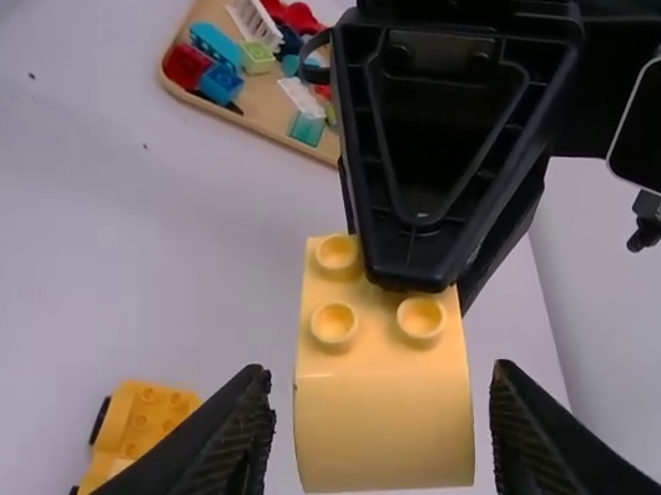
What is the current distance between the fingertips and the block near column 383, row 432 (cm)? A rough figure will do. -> 1 centimeter
